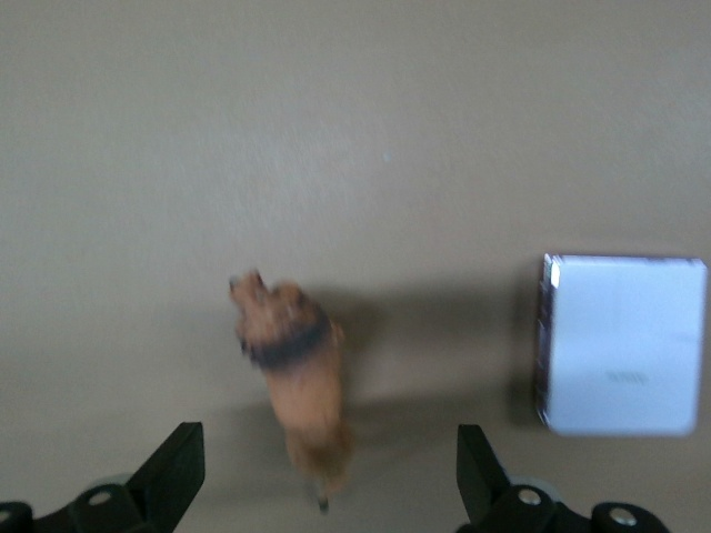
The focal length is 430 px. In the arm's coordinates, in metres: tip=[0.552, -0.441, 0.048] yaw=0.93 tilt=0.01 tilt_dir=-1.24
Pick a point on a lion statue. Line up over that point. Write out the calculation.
Lion statue: pixel (294, 383)
Spot straight below the gripper: (334, 417)
Error right in the picture ≈ -0.015 m
Error up in the picture ≈ 0.018 m
Picture right, in the arm's axes = (cos(yaw), sin(yaw)) = (cos(0.93), sin(0.93)) = (0.598, 0.802)
Picture up, in the arm's axes = (-sin(yaw), cos(yaw)) = (-0.802, 0.598)
Move = error right * picture right + error up * picture up = -0.015 * (0.598, 0.802) + 0.018 * (-0.802, 0.598) = (-0.023, -0.001) m
New position = tip + move = (0.552, -0.441) + (-0.023, -0.001) = (0.529, -0.442) m
Length of the move = sqrt((-0.023)^2 + (-0.001)^2) = 0.023 m
Already lined up (within 0.02 m)? 0.023 >= 0.02, so no
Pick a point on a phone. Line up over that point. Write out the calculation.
Phone: pixel (627, 343)
Spot straight below the gripper: (334, 417)
Error right in the picture ≈ 0.141 m
Error up in the picture ≈ 0.019 m
Picture right, in the arm's axes = (cos(yaw), sin(yaw)) = (cos(0.93), sin(0.93)) = (0.598, 0.802)
Picture up, in the arm's axes = (-sin(yaw), cos(yaw)) = (-0.802, 0.598)
Move = error right * picture right + error up * picture up = 0.141 * (0.598, 0.802) + 0.019 * (-0.802, 0.598) = (0.069, 0.124) m
New position = tip + move = (0.552, -0.441) + (0.069, 0.124) = (0.621, -0.317) m
Length of the move = sqrt(0.069^2 + 0.124^2) = 0.142 m
Already lined up (within 0.02 m)? 0.142 >= 0.02, so no
